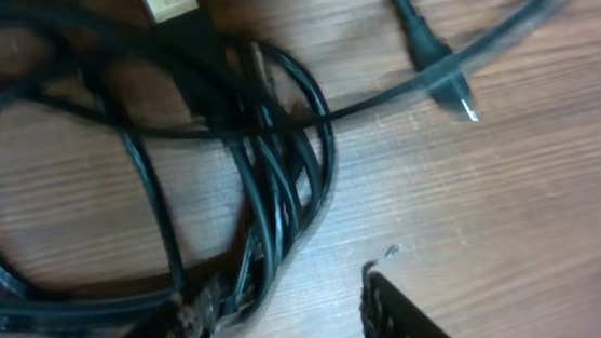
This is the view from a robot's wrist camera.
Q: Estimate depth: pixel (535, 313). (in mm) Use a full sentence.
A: Pixel (535, 313) appears at a camera distance of 202 mm.
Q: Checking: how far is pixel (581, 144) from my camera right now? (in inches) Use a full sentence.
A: From where the picture was taken, pixel (581, 144) is about 5.6 in away.
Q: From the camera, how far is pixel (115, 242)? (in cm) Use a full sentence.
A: Looking through the camera, pixel (115, 242) is about 13.2 cm away.
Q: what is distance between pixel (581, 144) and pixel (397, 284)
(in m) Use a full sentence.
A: From pixel (581, 144) to pixel (397, 284) it is 0.098 m.
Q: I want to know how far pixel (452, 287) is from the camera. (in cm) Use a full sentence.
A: The estimated depth of pixel (452, 287) from the camera is 17.8 cm.
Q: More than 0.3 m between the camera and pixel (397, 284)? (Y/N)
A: N
